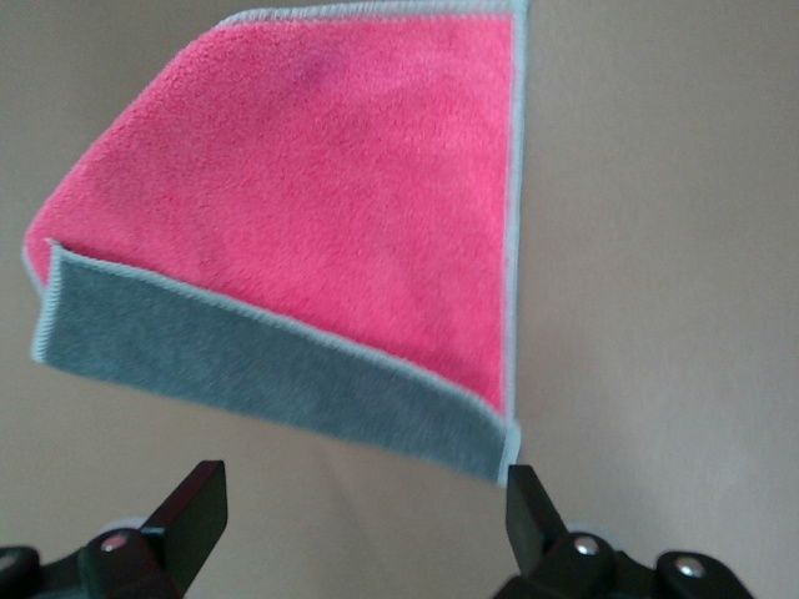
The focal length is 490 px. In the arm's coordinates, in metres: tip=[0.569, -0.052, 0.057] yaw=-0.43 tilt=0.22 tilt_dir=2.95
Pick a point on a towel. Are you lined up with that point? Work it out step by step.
Towel: at (281, 242)
Where the gripper would land: (404, 412)
Error right in the picture ≈ -0.056 m
Error up in the picture ≈ 0.077 m
Picture right, in the arm's axes = (cos(yaw), sin(yaw)) = (cos(-0.43), sin(-0.43)) = (0.909, -0.417)
Picture up, in the arm's axes = (-sin(yaw), cos(yaw)) = (0.417, 0.909)
Move = error right × picture right + error up × picture up = -0.056 × (0.909, -0.417) + 0.077 × (0.417, 0.909) = (-0.019, 0.093) m
Target = tip + move = (0.569, -0.052) + (-0.019, 0.093) = (0.550, 0.041) m
Length of the move = √((-0.019)² + 0.093²) = 0.095 m
Lined up (within 0.02 m)? 0.095 ≥ 0.02, so no
